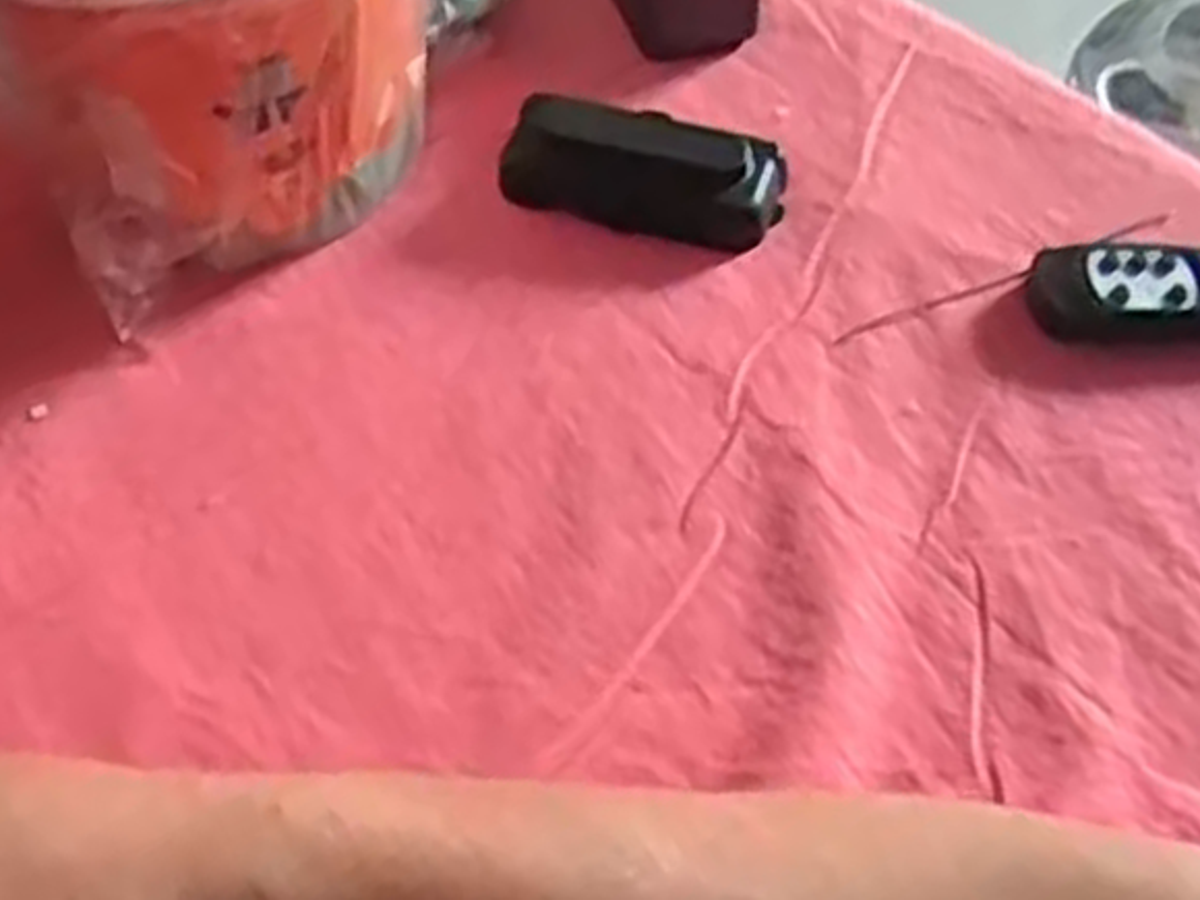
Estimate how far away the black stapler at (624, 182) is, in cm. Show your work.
Opposite edges: (501, 150), (784, 206)
Real size: about 11.1 cm
Apparent size = sqrt((784 - 501)^2 + (206 - 150)^2) = 288 px
Focal length: about 1520 px
Distance = focal length * real size / apparent size = 1520 * 11.1 / 288 = 58.6 cm
